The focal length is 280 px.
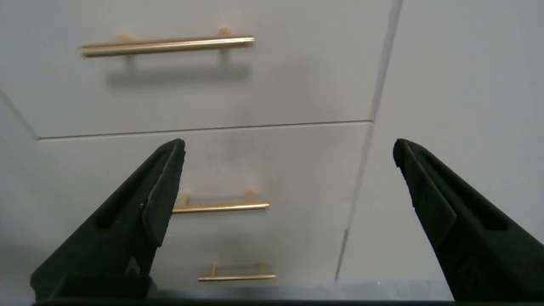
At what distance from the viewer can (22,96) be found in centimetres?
29.5

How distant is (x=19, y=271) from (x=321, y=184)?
2.232 feet

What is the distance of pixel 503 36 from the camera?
10.88 inches

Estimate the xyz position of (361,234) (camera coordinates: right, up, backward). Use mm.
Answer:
(176, -157, -524)

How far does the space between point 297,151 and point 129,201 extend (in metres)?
0.294

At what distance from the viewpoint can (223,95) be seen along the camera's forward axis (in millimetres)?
306

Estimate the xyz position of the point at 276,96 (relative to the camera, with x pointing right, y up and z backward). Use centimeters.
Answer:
(0.9, 6.1, -31.1)

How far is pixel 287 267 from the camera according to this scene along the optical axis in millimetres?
610

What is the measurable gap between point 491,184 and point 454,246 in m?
0.472

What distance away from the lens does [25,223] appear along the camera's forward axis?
18.52 inches

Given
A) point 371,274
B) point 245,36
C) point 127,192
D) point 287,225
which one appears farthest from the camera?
point 371,274

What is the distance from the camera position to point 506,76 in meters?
0.311

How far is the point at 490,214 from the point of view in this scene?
0.265ft

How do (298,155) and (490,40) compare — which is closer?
(490,40)

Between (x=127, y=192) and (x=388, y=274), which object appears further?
(x=388, y=274)

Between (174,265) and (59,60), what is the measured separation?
0.469 metres

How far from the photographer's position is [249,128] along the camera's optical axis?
0.339 m

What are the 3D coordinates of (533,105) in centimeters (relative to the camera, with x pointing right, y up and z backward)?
(33.0, 5.6, -34.3)

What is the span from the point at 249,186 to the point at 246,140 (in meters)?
0.091

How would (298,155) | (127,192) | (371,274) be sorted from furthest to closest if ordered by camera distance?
(371,274), (298,155), (127,192)

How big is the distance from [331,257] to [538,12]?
50.0cm

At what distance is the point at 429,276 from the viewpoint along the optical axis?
684 mm

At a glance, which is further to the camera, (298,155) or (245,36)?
(298,155)
